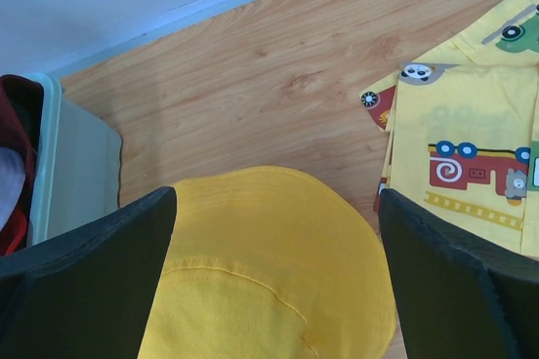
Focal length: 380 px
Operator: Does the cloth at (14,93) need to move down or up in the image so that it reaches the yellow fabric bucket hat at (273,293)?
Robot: Down
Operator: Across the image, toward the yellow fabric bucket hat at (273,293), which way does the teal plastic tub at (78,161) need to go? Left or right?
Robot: Right
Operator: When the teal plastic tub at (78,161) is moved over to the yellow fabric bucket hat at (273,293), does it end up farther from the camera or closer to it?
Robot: Closer
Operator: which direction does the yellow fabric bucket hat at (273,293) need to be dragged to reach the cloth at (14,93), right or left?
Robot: Left
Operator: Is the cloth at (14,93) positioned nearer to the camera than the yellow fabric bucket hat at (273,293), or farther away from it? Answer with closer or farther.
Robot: Farther
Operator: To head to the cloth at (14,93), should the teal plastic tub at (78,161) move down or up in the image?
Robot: Up
